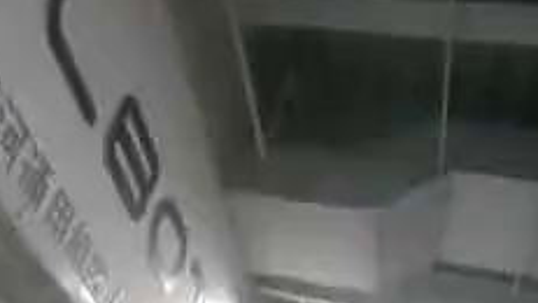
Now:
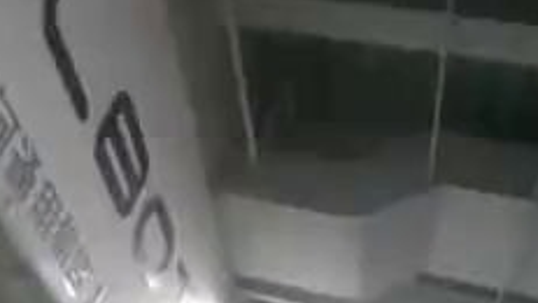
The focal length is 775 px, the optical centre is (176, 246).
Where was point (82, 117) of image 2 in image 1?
[91, 123]
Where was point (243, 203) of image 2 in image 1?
[255, 201]
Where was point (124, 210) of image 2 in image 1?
[136, 214]
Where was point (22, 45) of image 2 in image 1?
[28, 53]
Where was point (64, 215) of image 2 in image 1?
[77, 221]
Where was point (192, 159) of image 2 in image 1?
[201, 159]
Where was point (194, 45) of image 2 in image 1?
[198, 45]
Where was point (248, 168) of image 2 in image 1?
[258, 166]
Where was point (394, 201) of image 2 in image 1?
[406, 191]
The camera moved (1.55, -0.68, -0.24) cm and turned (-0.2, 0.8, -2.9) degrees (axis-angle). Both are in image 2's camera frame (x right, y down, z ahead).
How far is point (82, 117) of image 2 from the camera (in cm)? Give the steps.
In image 1: (91, 123)
Lens distortion: small
With the camera's turn undone = (91, 123) rotated by (0.2, -0.8, 2.9) degrees = (86, 116)
Parallax in x = 86 - 82 = 4 px, too small to triangulate
Estimated depth ~ 339.7 cm
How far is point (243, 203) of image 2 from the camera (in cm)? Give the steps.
In image 1: (255, 201)
Lens distortion: small
With the camera's turn undone = (255, 201) rotated by (0.2, -0.8, 2.9) degrees = (246, 202)
Parallax in x = 246 - 243 = 3 px, too small to triangulate
Estimated depth ~ 527.9 cm
